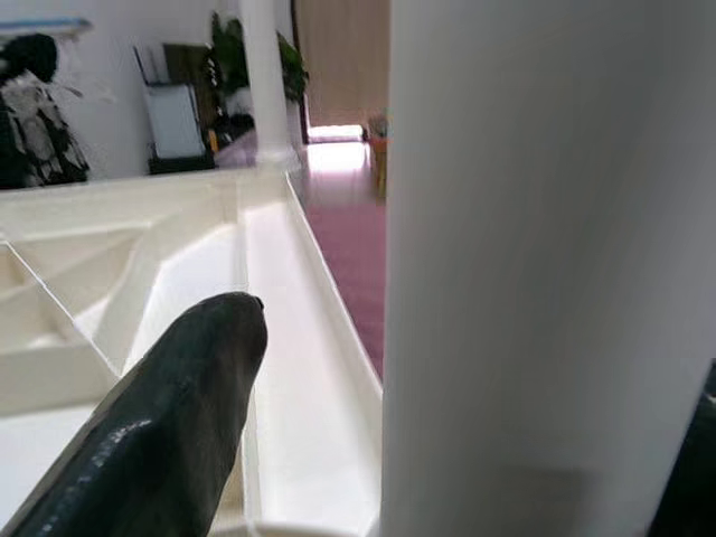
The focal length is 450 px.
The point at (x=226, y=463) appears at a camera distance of 72 mm.
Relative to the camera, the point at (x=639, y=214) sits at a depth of 49 mm.
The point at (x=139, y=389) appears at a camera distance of 64 mm.
